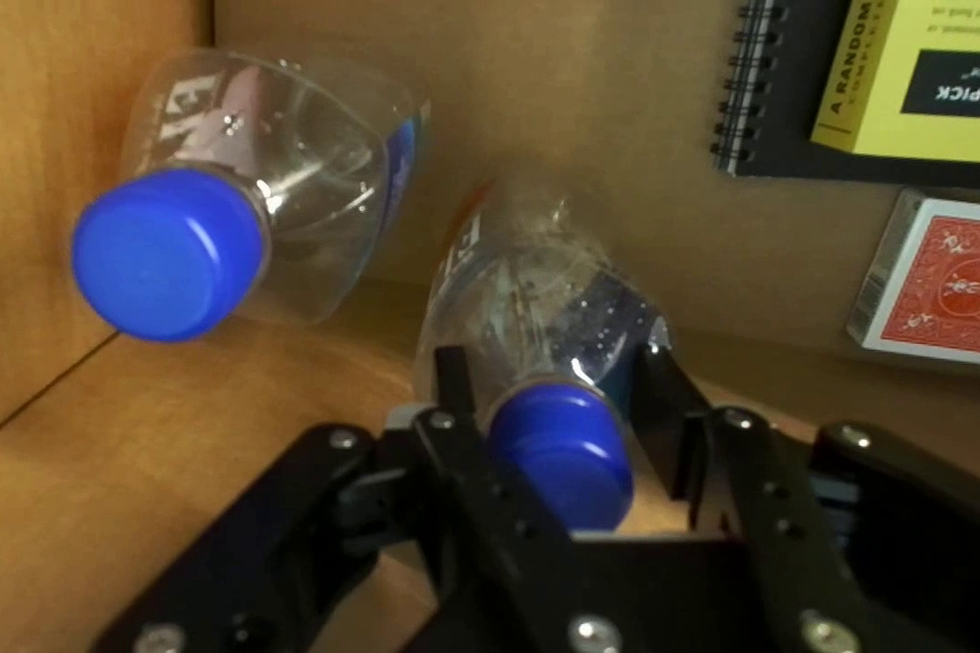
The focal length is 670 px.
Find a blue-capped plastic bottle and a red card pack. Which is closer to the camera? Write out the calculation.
Blue-capped plastic bottle: pixel (238, 225), depth ~ 12.4 cm
Red card pack: pixel (932, 311), depth ~ 27.1 cm
Comparison: 12.4 < 27.1
Closer: blue-capped plastic bottle
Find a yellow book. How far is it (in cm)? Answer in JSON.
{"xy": [916, 101], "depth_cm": 21.9}
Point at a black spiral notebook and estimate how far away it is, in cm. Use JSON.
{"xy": [790, 28], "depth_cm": 24.1}
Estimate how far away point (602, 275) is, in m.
0.165
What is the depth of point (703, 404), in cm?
13.8
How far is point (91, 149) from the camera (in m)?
0.204
